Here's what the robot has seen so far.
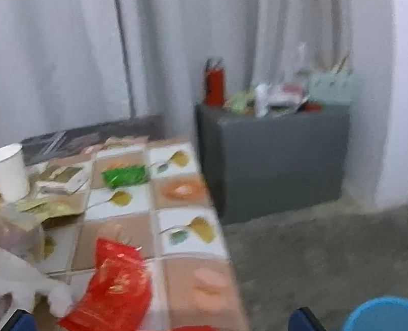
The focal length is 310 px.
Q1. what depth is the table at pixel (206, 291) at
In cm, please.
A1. 26.3 cm.

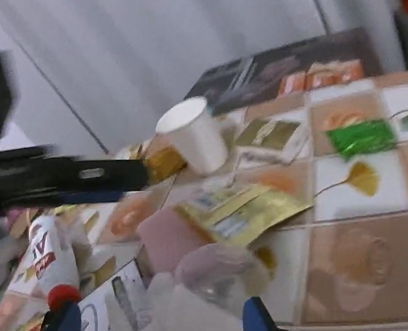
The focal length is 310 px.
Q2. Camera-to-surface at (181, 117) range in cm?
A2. Approximately 40.6 cm.

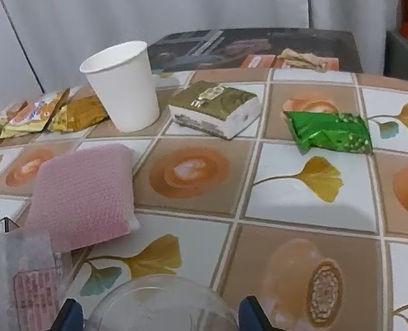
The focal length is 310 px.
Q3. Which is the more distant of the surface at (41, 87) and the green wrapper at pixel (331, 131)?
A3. The surface at (41, 87), it's more distant.

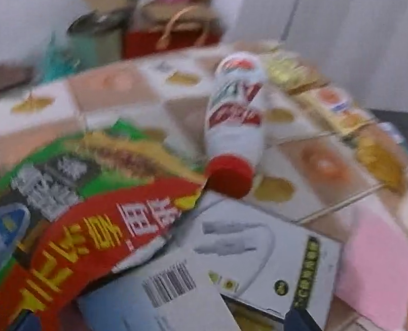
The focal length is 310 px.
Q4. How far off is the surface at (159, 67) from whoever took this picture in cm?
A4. Its depth is about 42.5 cm.

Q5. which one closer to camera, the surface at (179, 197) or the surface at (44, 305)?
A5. The surface at (44, 305) is the nearer one.

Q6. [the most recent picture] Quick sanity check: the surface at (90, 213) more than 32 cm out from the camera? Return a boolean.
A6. false

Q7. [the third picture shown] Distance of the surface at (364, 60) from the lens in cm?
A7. Depth: 85.0 cm.

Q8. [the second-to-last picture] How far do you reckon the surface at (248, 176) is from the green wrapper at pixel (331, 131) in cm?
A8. About 7.8 cm.

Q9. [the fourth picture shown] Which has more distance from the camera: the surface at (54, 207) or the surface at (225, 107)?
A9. It's the surface at (225, 107).

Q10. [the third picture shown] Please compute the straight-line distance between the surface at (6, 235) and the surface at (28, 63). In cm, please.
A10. I'd say 134.4 cm.

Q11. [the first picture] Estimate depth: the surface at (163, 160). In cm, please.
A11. Around 53.1 cm.

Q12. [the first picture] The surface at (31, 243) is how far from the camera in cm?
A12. It's 27.0 cm away.

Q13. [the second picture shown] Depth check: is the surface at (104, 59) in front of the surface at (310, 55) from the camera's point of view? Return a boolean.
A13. false

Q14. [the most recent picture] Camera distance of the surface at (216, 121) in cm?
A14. About 28.2 cm.

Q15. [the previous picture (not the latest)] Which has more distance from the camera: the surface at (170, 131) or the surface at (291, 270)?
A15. The surface at (170, 131) lies farther out.

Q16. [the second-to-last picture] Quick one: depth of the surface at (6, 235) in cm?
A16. The surface at (6, 235) sits about 11.3 cm away.

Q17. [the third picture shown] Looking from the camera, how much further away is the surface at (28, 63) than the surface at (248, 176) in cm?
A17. By about 92.9 cm.

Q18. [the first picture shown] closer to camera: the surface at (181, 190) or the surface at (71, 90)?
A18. The surface at (181, 190), it seems.

